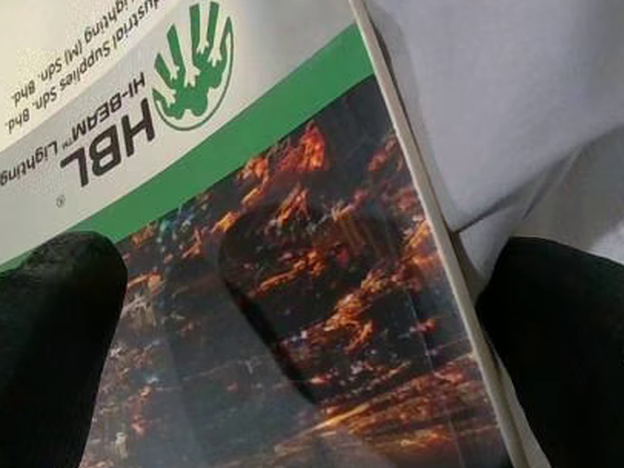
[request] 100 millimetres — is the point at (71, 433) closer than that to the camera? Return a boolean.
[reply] true
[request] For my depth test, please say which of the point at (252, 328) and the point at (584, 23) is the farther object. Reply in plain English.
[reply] It's the point at (252, 328).
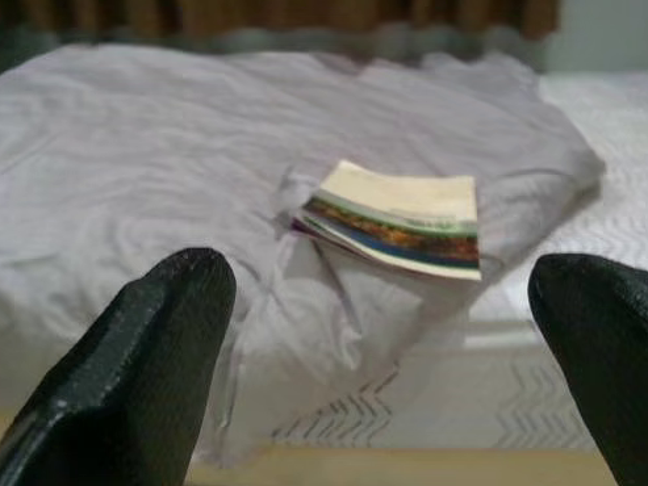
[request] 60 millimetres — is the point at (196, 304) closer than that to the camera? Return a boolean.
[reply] false
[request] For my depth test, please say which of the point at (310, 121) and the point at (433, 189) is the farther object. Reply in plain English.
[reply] It's the point at (310, 121).
